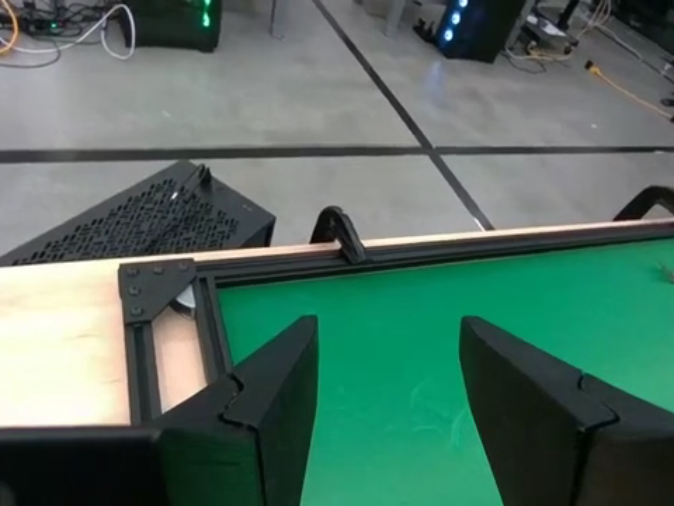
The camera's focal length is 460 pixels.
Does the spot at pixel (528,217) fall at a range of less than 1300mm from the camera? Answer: No.
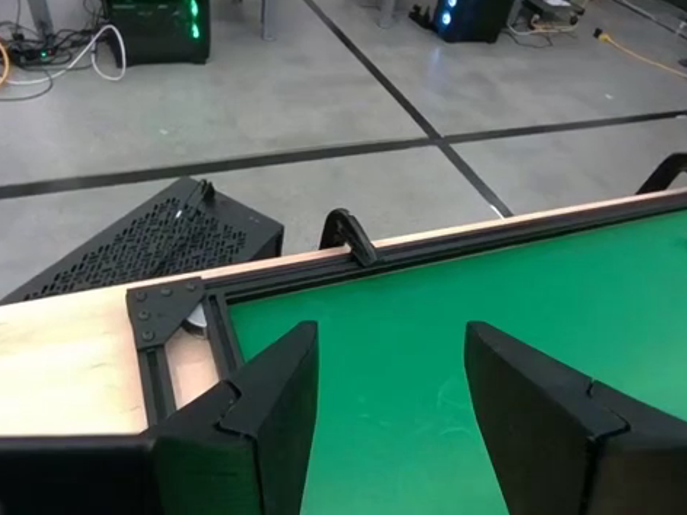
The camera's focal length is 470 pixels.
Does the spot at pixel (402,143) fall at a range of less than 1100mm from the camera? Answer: No.
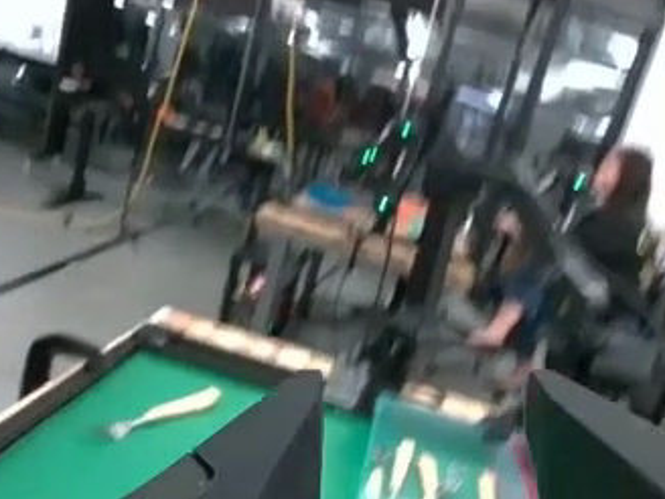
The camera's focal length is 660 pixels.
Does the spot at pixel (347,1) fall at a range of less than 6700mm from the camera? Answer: Yes.
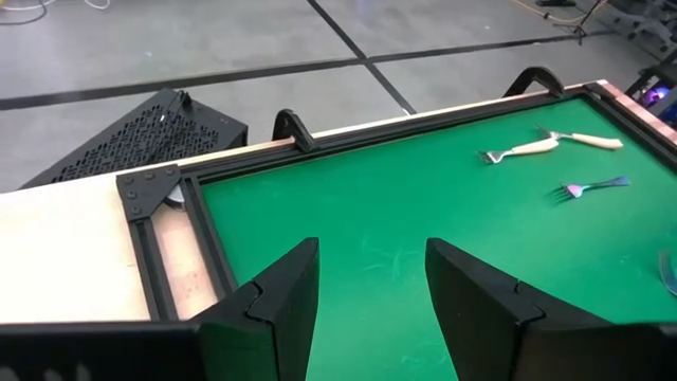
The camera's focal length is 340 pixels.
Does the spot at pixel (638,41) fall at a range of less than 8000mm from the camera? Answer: Yes.
